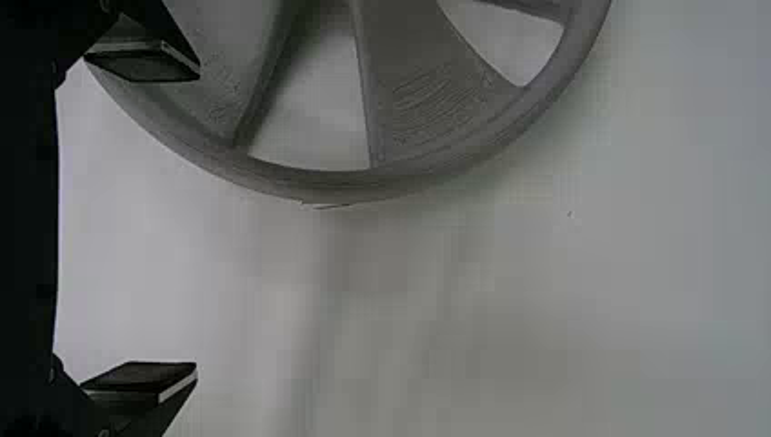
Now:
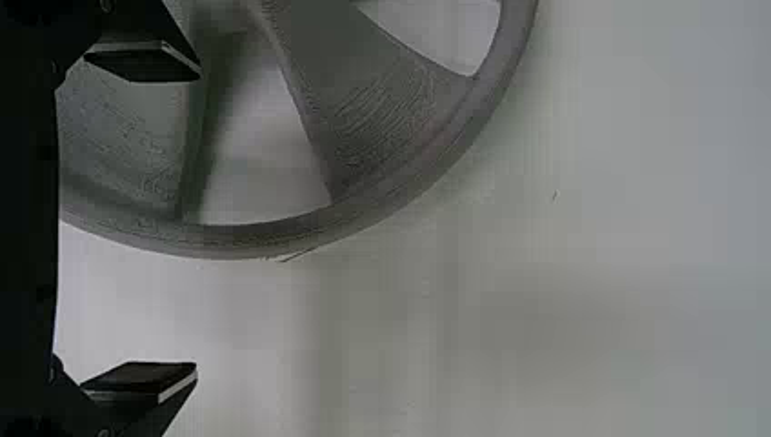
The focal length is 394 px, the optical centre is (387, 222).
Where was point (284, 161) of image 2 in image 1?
[336, 121]
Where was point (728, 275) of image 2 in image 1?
[712, 329]
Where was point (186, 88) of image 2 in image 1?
[267, 35]
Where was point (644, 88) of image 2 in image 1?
[681, 138]
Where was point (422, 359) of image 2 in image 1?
[413, 329]
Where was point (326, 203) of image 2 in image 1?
[365, 166]
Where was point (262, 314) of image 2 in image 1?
[283, 252]
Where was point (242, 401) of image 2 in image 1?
[246, 324]
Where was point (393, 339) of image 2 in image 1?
[392, 305]
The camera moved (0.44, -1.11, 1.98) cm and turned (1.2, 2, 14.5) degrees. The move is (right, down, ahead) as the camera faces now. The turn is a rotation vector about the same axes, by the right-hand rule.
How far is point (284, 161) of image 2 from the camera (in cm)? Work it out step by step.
Match in image 1: (336, 121)
Lens distortion: small
With the camera's turn undone = (336, 121) rotated by (-1.2, -2, -14.5) degrees = (300, 147)
Parallax in x = 300 - 284 = 16 px
Pixels from centre = 300 - 387 = -87 px
Depth = (focal length * move right - pixels from centre * move ahead) / parallax = (394 * 0.44 - (-87) * 1.98) / 16 = (173.36 - (-172.26)) / 16 = 345.62 / 16 = 21.6 cm
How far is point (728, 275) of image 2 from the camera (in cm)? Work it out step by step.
Match in image 1: (712, 329)
Lens distortion: small
With the camera's turn undone = (712, 329) rotated by (-1.2, -2, -14.5) degrees = (708, 253)
Parallax in y = 253 - 275 = -22 px
Pixels from centre = 253 - 222 = 31 px
Depth = (focal length * move down - pixels from centre * move ahead) / parallax = (394 * (-1.11) - 31 * 1.98) / (-22) = (-437.34 - 61.38) / (-22) = -498.72 / (-22) = 22.7 cm
